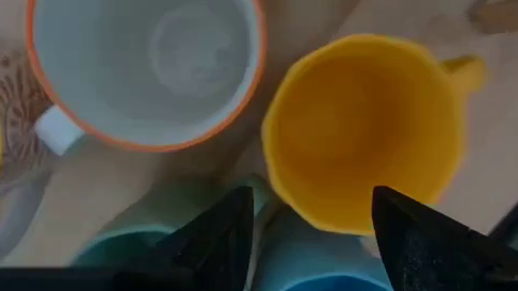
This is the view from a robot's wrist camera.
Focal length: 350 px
Of the yellow mug at (362, 125) and the orange-rimmed mug at (147, 32), which one is closer to the gripper's fingertips?
Answer:
the yellow mug
Imagine the robot picked up the orange-rimmed mug at (147, 32) and placed it at the handle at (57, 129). Would it have moved the object closer to the camera or farther from the camera?
Answer:
closer
In this image, would the orange-rimmed mug at (147, 32) be right or left of the handle?
Answer:
right
Relative to the handle, is the orange-rimmed mug at (147, 32) up or down in the image?
Answer:
up
